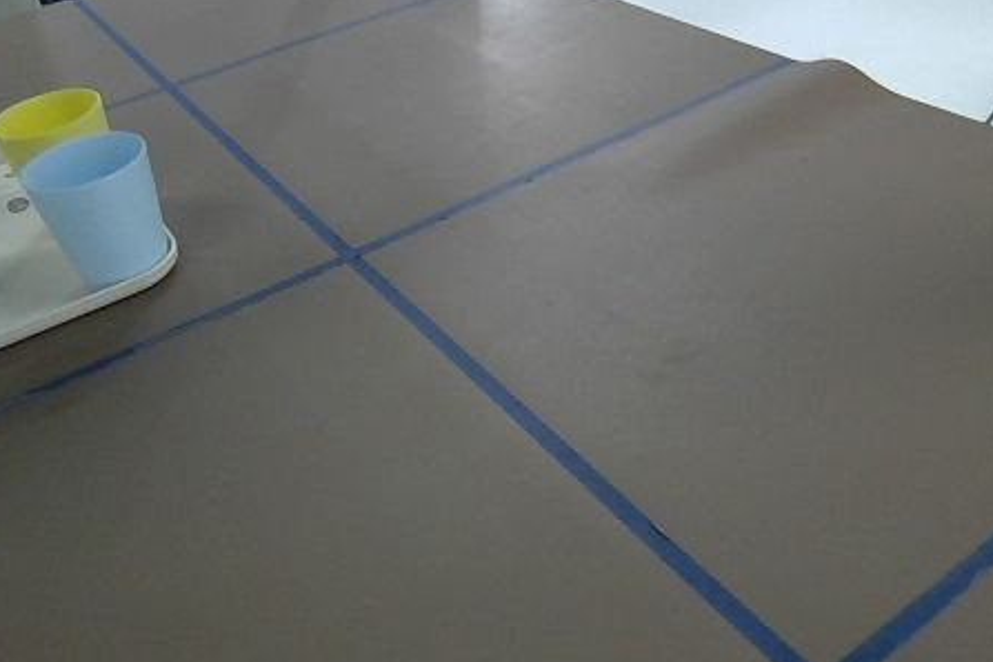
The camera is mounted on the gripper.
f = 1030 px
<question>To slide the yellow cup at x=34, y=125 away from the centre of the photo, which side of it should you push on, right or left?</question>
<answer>right</answer>
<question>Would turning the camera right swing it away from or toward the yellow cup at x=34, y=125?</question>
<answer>away from</answer>
